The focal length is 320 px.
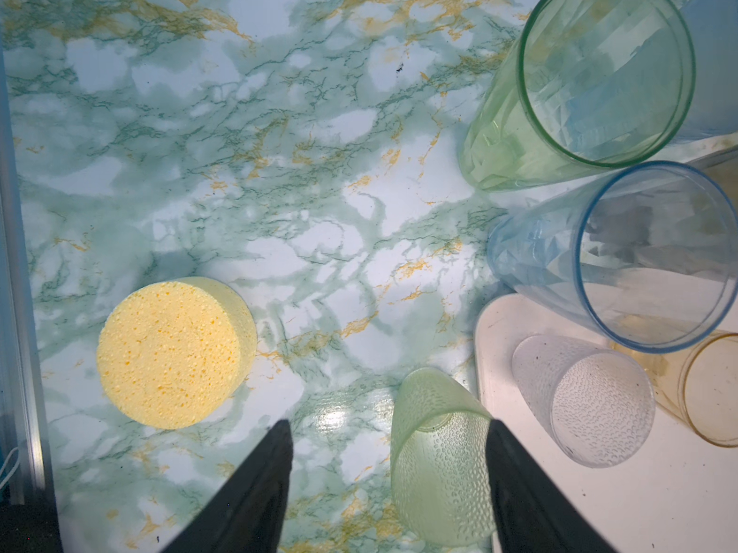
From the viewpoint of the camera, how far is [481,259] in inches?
10.87

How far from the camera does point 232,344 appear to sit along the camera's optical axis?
24.6cm

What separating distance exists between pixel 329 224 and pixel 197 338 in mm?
130

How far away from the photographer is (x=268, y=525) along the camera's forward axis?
86 millimetres

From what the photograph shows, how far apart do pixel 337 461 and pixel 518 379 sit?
171mm

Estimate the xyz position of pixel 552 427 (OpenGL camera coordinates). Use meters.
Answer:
(0.120, -0.091, -0.203)

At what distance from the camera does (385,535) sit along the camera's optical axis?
0.298 metres

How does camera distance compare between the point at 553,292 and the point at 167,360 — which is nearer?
the point at 553,292

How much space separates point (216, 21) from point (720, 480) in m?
0.599

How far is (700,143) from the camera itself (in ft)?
0.873

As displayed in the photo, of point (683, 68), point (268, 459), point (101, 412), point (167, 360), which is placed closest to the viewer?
point (268, 459)

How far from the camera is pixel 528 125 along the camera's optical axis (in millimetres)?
136

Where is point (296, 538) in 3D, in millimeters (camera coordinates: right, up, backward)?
(-62, -215, -297)

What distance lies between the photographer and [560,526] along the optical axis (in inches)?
2.38

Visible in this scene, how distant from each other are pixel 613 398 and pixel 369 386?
18.0cm

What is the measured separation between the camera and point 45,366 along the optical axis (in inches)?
11.13

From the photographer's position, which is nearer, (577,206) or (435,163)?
(577,206)

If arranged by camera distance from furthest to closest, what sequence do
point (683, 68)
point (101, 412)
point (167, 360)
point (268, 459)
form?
point (101, 412) > point (167, 360) > point (683, 68) > point (268, 459)

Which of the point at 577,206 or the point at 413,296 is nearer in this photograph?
the point at 577,206

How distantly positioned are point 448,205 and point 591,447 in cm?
19.3

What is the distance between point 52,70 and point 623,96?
41.6 cm

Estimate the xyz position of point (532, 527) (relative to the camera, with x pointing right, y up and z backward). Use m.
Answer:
(0.035, -0.050, -0.069)

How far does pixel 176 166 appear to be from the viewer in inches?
10.57
